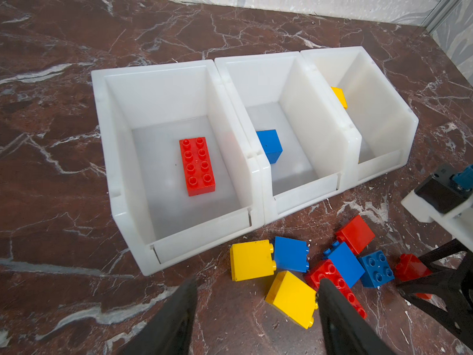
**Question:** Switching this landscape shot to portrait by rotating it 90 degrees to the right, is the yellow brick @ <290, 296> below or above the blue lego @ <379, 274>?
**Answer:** Above.

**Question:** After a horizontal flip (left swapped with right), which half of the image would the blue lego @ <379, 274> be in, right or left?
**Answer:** Left.

